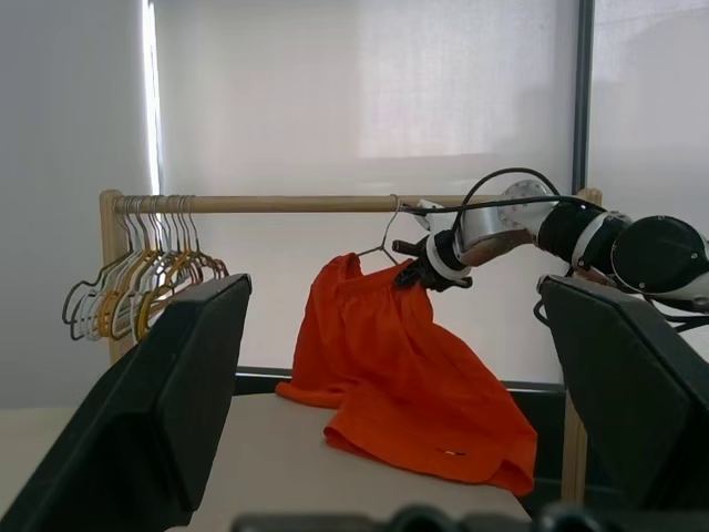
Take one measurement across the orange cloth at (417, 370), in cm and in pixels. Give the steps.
True size: about 34.3 cm
Endpoints: (299, 332), (513, 401)
Apparent size = sqrt((513 - 299)^2 + (401 - 332)^2) = 225 px
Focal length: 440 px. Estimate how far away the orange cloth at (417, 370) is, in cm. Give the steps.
Depth = focal length * true size / apparent size = 440 * 34.3 / 225 = 67.1 cm
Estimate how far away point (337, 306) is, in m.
0.70
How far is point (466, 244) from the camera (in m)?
0.51
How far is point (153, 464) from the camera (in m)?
0.07
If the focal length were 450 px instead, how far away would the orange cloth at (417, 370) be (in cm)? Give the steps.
Depth = focal length * true size / apparent size = 450 * 34.3 / 225 = 68.6 cm
